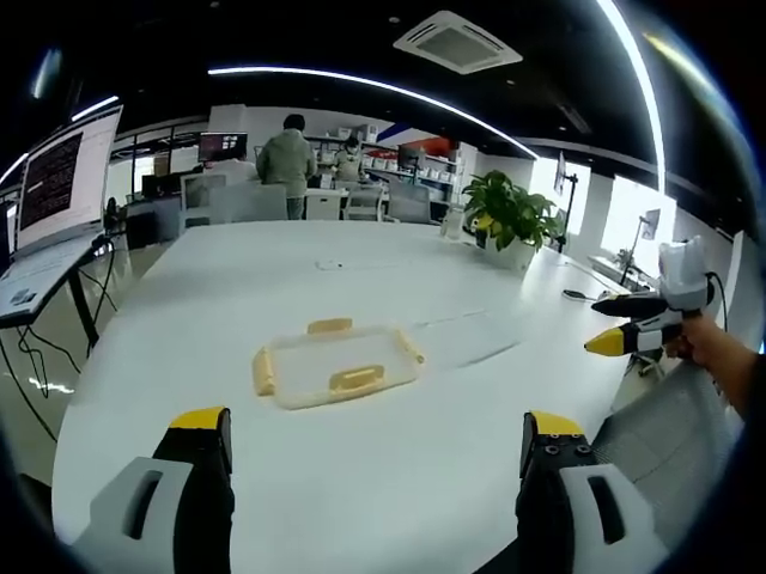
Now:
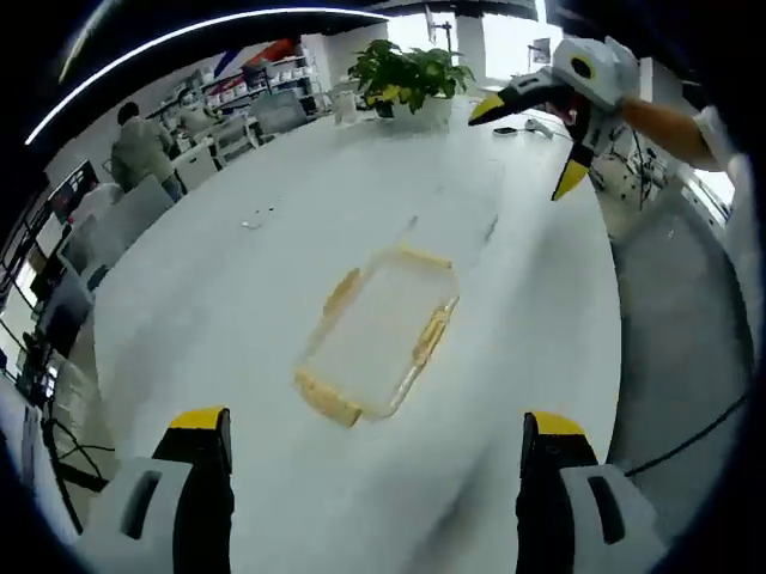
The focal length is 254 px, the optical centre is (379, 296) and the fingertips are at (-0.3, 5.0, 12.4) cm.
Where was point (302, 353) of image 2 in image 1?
[276, 342]
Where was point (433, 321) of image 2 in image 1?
[363, 371]
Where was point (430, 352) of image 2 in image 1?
[352, 396]
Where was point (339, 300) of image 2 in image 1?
[324, 332]
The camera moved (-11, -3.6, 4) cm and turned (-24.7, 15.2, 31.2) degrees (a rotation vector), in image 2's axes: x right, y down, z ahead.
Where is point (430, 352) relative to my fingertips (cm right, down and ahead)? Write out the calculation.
Match in image 1: (352, 396)
Lens distortion: small
With the camera's turn undone = (352, 396) rotated by (24.7, -15.2, -31.2) degrees = (314, 305)
Disparity in x = 314 - 430 = -116 px
Pixels from centre = 314 - 379 = -65 px
Depth = (focal length * move right - pixels from centre * move ahead) / disparity = (254 * (-11) - (-65) * 4) / (-116) = (-2794 - (-260)) / (-116) = -2534 / (-116) = 21.8 cm
Right of the camera: about 4.5 cm
Down from the camera: about 4.9 cm
Offset = (right, down, depth) - fingertips = (4.5, 4.9, 21.8) - (-0.3, 5.0, 12.4) = (4.8, -0.1, 9.4) cm
Between the fingers? no
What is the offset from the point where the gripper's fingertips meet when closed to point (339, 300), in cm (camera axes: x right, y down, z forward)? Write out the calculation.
Match in image 1: (324, 332)
Lens distortion: small
With the camera's turn undone = (324, 332) rotated by (24.7, -15.2, -31.2) degrees = (249, 270)
Disparity in x = 249 - 339 = -90 px
Pixels from centre = 249 - 379 = -130 px
Depth = (focal length * move right - pixels from centre * move ahead) / disparity = (254 * (-11) - (-130) * 4) / (-90) = (-2794 - (-520)) / (-90) = -2274 / (-90) = 25.3 cm
Right of the camera = (x - centre x) * depth / focal length = (339 - 379) * 25.3 / 254 = -4.0 cm
Down from the camera = (y - centre y) * depth / focal length = (300 - 296) * 25.3 / 254 = 0.4 cm
Offset = (right, down, depth) - fingertips = (-4.0, 0.4, 25.3) - (-0.3, 5.0, 12.4) = (-3.7, -4.6, 12.9) cm
Between the fingers? no
